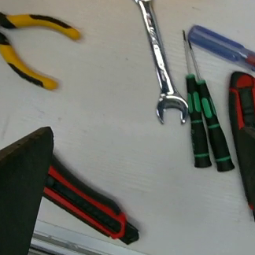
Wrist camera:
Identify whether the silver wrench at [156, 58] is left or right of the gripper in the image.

Right

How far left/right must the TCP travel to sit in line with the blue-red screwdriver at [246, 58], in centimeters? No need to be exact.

11cm to the right

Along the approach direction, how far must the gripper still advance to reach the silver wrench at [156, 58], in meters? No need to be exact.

0.17m

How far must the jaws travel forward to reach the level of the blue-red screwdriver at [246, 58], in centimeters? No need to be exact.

15cm

